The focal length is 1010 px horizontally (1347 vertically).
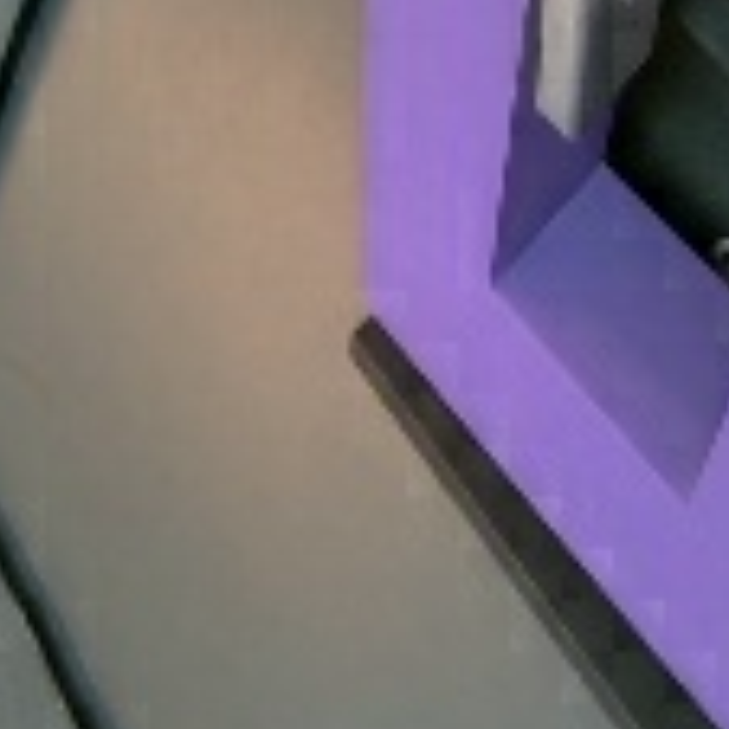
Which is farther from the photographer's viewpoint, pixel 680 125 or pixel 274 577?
pixel 274 577

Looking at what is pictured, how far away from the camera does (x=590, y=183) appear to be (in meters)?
0.17

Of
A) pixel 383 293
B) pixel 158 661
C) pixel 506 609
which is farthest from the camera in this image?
pixel 158 661

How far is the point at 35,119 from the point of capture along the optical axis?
12.18 inches

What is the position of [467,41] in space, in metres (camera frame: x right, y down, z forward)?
(0.015, -0.034, 0.139)

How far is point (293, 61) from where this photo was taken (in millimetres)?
251

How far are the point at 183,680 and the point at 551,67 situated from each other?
20.2 centimetres

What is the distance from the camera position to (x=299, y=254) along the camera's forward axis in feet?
0.84

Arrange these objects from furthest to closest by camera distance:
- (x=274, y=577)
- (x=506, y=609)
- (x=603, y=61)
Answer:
(x=274, y=577) > (x=506, y=609) > (x=603, y=61)

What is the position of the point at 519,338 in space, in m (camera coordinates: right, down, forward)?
(0.026, -0.003, 0.167)

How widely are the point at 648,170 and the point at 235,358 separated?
0.394ft

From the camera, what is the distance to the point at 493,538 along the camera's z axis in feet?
0.62

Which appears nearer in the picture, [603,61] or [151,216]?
[603,61]

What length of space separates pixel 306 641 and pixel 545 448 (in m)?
0.11

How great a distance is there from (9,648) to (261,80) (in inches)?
6.07

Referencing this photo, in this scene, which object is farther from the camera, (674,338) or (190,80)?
(190,80)

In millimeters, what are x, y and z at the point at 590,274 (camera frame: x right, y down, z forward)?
(38, -11, 168)

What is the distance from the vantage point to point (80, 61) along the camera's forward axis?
0.30 metres

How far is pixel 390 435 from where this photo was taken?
0.804 feet

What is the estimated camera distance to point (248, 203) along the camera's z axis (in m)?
0.26

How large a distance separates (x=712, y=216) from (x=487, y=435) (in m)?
0.06

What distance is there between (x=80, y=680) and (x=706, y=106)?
0.23m

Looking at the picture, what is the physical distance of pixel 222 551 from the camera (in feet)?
0.92
